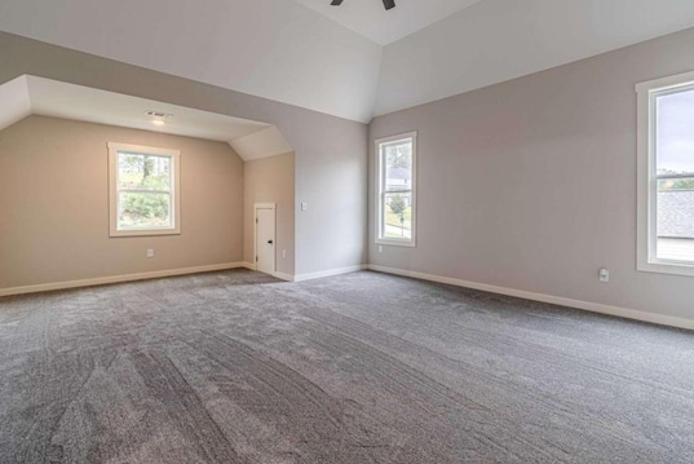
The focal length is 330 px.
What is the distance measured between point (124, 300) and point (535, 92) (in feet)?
20.9

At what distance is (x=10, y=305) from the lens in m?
4.72

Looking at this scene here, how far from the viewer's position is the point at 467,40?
4418 millimetres

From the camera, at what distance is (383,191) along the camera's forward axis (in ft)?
22.2

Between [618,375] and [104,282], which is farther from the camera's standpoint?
[104,282]

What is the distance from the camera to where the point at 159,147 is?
252 inches

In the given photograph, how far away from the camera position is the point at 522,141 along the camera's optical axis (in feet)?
14.8

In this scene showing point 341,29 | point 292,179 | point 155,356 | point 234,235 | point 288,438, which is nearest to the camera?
point 288,438

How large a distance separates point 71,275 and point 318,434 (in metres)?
5.67

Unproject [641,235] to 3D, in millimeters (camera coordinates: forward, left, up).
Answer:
(3564, -3376, -41)

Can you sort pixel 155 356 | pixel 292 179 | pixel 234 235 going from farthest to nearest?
pixel 234 235, pixel 292 179, pixel 155 356

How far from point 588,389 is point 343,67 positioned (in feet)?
17.1

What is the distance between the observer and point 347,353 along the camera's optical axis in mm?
3020

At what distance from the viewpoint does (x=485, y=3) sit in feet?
12.8

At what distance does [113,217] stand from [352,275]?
4.23 metres

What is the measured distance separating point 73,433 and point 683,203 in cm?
555

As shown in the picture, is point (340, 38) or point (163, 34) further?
point (340, 38)

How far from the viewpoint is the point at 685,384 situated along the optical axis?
2.33 m

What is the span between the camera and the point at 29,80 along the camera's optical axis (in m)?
3.87

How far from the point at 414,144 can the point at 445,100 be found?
0.93 metres

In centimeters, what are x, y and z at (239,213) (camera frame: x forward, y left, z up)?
(748, 229, 42)

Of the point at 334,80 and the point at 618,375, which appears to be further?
the point at 334,80

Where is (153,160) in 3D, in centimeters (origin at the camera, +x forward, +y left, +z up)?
(647, 357, 135)
